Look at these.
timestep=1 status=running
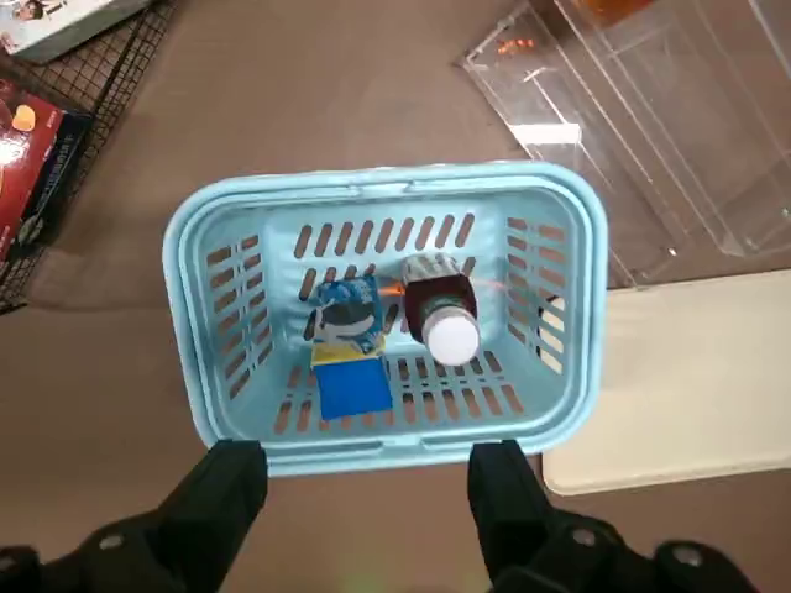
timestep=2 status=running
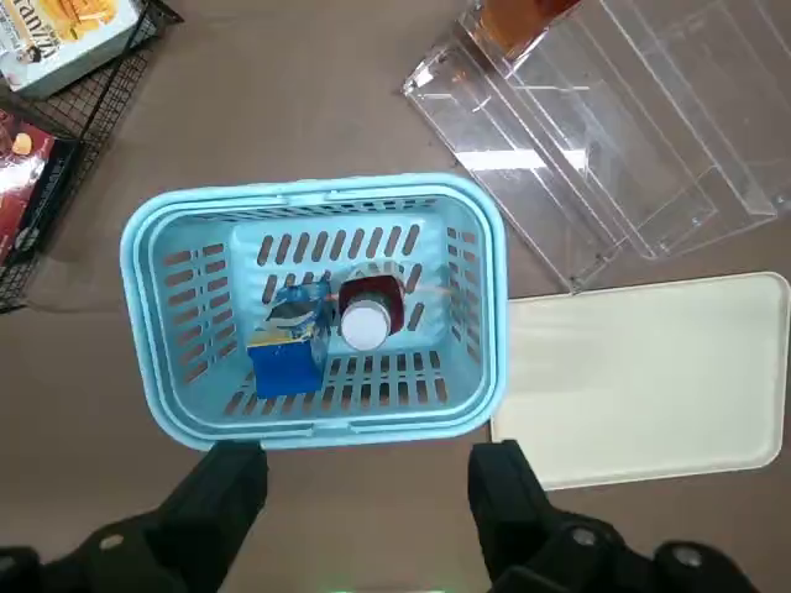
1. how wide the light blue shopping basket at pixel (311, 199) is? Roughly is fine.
13 inches
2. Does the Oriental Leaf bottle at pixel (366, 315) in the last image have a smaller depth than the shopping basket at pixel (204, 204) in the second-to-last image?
No
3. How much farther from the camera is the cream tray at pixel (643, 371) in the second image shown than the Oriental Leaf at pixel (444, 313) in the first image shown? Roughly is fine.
10 inches
